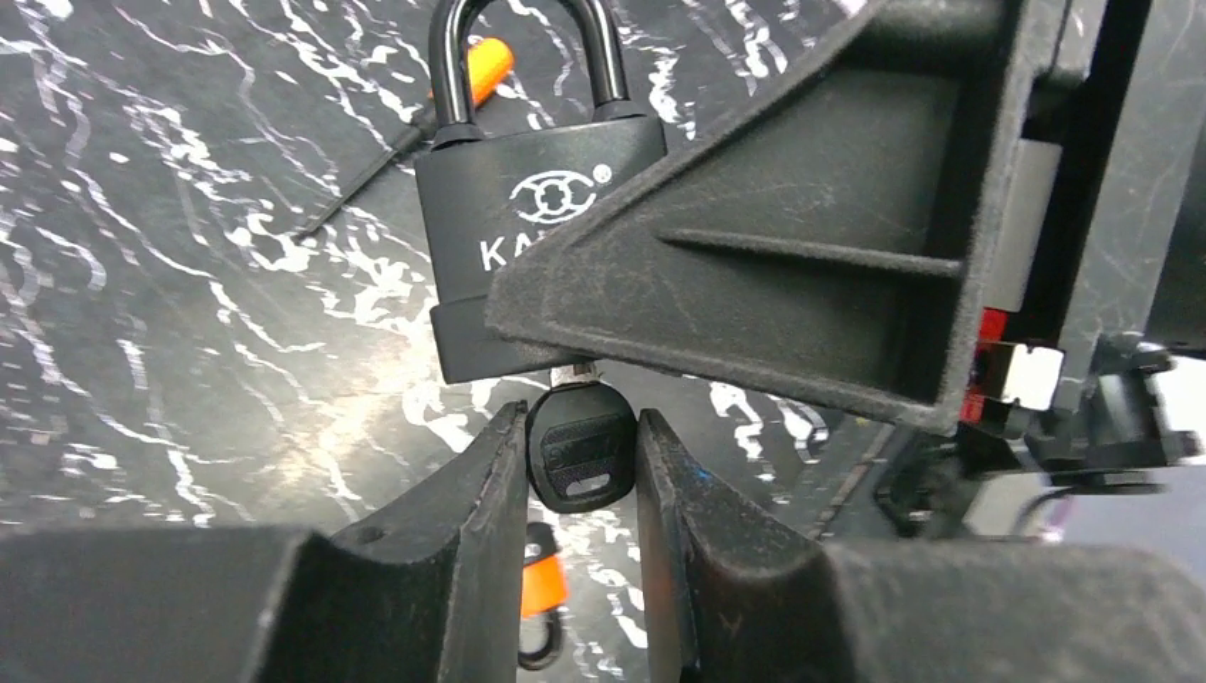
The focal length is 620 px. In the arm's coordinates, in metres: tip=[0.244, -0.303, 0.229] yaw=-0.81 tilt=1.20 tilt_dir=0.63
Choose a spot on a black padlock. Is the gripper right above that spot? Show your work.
Black padlock: at (516, 184)
Spot straight below the gripper: (582, 420)
Gap right in the picture ≈ -0.025 m
Gap up in the picture ≈ 0.040 m
Picture right, in the arm's axes = (cos(yaw), sin(yaw)) = (cos(-0.81), sin(-0.81)) = (0.689, -0.724)
Picture up, in the arm's axes = (-sin(yaw), cos(yaw)) = (0.724, 0.689)
Move = gap right * picture right + gap up * picture up = -0.025 * (0.689, -0.724) + 0.040 * (0.724, 0.689) = (0.012, 0.046) m
Goal = tip + move = (0.244, -0.303) + (0.012, 0.046) = (0.256, -0.257) m
Distance to move = sqrt(0.012^2 + 0.046^2) = 0.048 m
Lined up (within 0.02 m)? 0.048 >= 0.02, so no
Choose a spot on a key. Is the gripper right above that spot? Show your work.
Key: at (579, 419)
Spot straight below the gripper: (582, 420)
Gap right in the picture ≈ -0.007 m
Gap up in the picture ≈ -0.003 m
Picture right, in the arm's axes = (cos(yaw), sin(yaw)) = (cos(-0.81), sin(-0.81)) = (0.689, -0.724)
Picture up, in the arm's axes = (-sin(yaw), cos(yaw)) = (0.724, 0.689)
Move = gap right * picture right + gap up * picture up = -0.007 * (0.689, -0.724) + (-0.003) * (0.724, 0.689) = (-0.007, 0.003) m
Goal = tip + move = (0.244, -0.303) + (-0.007, 0.003) = (0.237, -0.300) m
Distance to move = sqrt((-0.007)^2 + 0.003^2) = 0.008 m
Lined up (within 0.02 m)? 0.008 < 0.02, so yes
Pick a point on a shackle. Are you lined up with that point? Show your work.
Shackle: at (454, 114)
Spot straight below the gripper: (582, 420)
Gap right in the picture ≈ -0.037 m
Gap up in the picture ≈ 0.056 m
Picture right, in the arm's axes = (cos(yaw), sin(yaw)) = (cos(-0.81), sin(-0.81)) = (0.689, -0.724)
Picture up, in the arm's axes = (-sin(yaw), cos(yaw)) = (0.724, 0.689)
Move = gap right * picture right + gap up * picture up = -0.037 * (0.689, -0.724) + 0.056 * (0.724, 0.689) = (0.015, 0.065) m
Goal = tip + move = (0.244, -0.303) + (0.015, 0.065) = (0.259, -0.238) m
Distance to move = sqrt(0.015^2 + 0.065^2) = 0.067 m
Lined up (within 0.02 m)? 0.067 >= 0.02, so no
